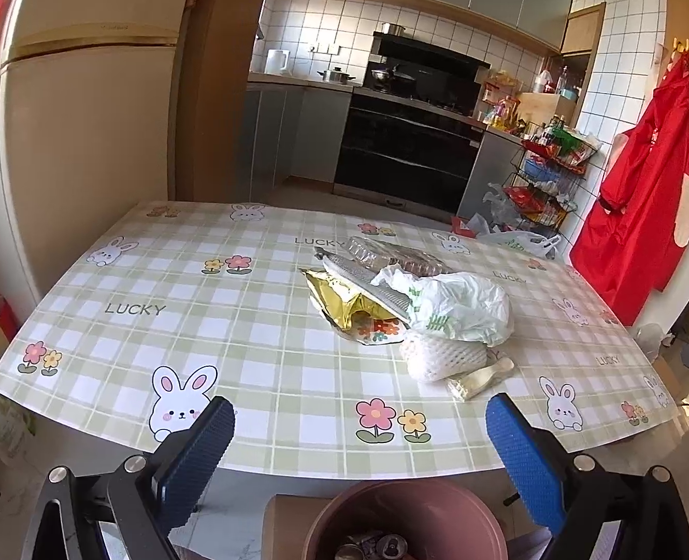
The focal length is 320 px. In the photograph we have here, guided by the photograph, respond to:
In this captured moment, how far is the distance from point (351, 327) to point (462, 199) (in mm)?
1988

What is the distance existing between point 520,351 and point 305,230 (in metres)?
0.449

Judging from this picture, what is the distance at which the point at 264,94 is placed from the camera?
128.1 cm

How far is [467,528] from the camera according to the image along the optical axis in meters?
0.327

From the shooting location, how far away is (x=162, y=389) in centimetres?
27.9

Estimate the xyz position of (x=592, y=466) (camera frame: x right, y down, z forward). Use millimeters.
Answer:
(66, 48, 54)

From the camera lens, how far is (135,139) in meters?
0.567

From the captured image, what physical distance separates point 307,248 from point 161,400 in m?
0.365

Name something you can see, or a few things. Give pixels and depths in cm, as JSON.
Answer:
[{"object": "bin", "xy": [485, 527], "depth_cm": 30.1}]

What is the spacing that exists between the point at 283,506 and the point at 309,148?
2105 millimetres

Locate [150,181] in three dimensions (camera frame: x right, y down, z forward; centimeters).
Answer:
(-49.4, -26.1, 67.8)

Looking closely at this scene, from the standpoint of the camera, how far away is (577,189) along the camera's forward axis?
136.8 centimetres

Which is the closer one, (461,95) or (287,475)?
(287,475)

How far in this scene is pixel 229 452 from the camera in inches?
9.53

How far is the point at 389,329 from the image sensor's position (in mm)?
418

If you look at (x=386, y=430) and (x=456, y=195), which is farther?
(x=456, y=195)

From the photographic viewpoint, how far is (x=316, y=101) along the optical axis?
190.3 centimetres

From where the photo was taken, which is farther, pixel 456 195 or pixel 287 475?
pixel 456 195
